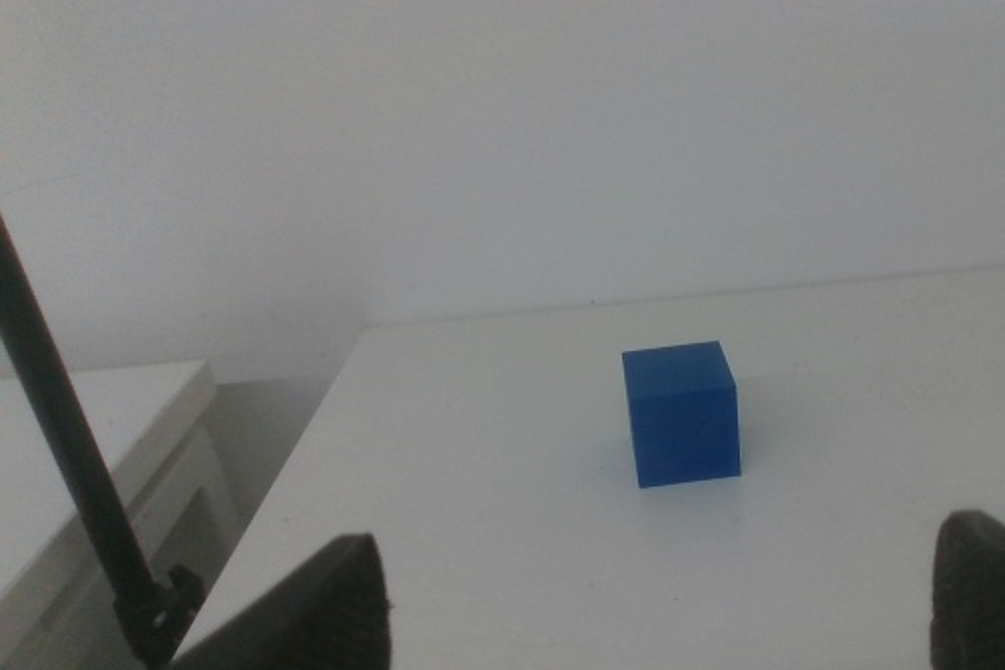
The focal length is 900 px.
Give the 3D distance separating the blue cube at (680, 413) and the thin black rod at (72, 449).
27.4 cm.
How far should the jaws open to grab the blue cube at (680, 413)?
4.9 cm.
